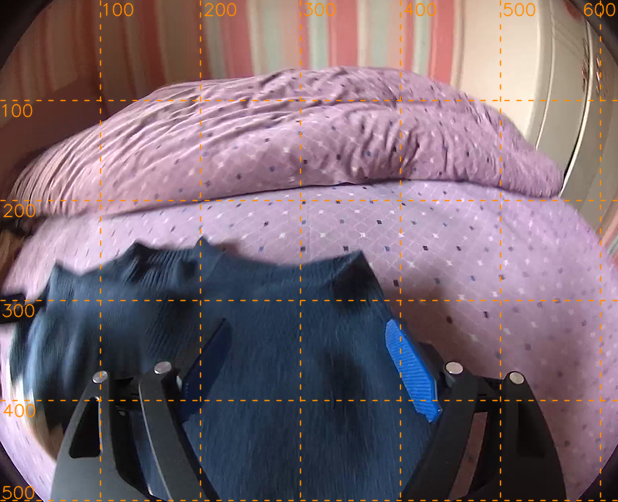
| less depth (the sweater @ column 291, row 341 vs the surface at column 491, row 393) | the surface at column 491, row 393 |
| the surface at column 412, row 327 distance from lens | 21.6 centimetres |
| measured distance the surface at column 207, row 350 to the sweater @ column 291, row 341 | 9.0 centimetres |
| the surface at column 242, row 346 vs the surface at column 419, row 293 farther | the surface at column 419, row 293 |
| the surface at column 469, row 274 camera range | 25.1 centimetres |
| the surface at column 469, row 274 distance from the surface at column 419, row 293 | 8.0 centimetres |
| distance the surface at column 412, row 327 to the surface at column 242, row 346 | 16.0 centimetres |
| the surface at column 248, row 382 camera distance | 14.7 centimetres |
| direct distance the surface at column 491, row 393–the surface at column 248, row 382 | 14.7 centimetres |
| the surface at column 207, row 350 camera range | 8.5 centimetres |
